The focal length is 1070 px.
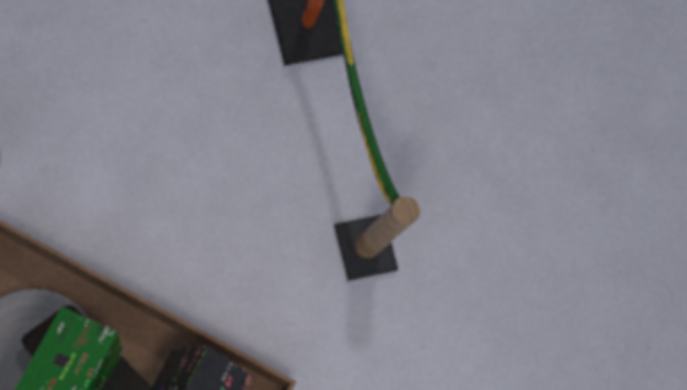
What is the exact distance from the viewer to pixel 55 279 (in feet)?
4.135

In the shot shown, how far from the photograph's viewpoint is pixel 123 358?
1.201 meters

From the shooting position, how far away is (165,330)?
50.05 inches

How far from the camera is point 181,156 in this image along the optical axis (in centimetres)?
132.8

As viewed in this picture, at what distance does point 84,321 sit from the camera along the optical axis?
115.1cm

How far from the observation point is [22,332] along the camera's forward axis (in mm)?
1235
